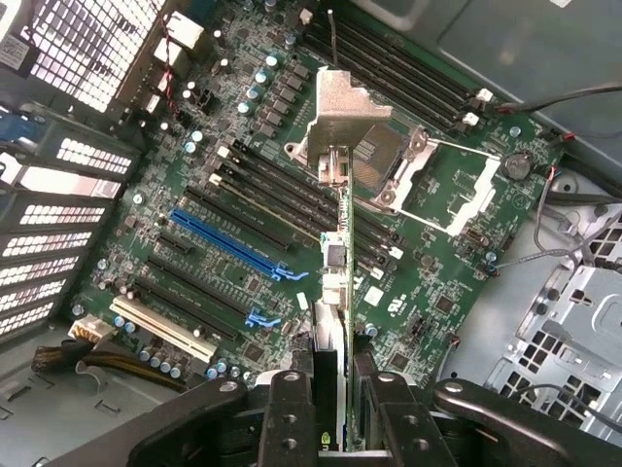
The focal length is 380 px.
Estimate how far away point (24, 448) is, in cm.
19.2
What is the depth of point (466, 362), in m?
0.329
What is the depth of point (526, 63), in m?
0.252
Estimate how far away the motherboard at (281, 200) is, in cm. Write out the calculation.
Actual span: about 29.5 cm
Endpoints: (144, 128), (474, 303)
Apparent span = sqrt((474 - 144)^2 + (303 - 128)^2) = 374 px
Depth = focal length * actual span / apparent span = 380 * 29.5 / 374 = 30.0 cm
